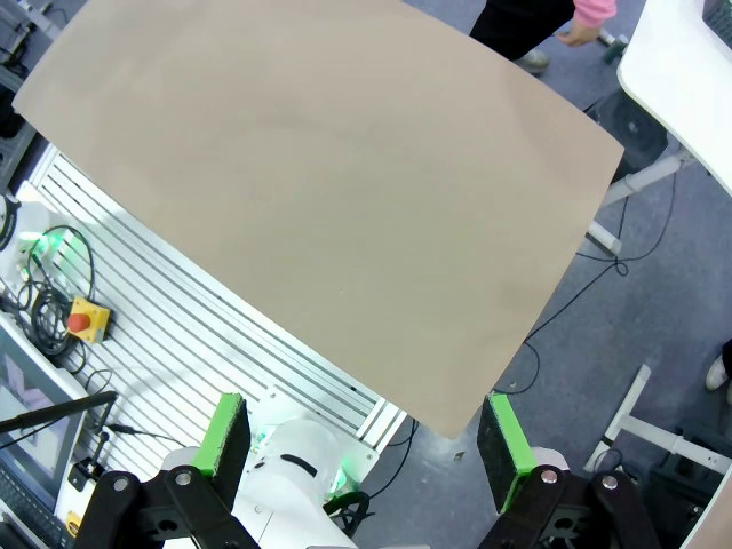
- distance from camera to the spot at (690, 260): 149.5 cm.
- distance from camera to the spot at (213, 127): 63.3 cm.
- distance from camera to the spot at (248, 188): 62.6 cm.
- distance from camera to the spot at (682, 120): 63.7 cm.
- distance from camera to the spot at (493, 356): 60.9 cm.
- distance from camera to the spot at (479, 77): 63.6 cm.
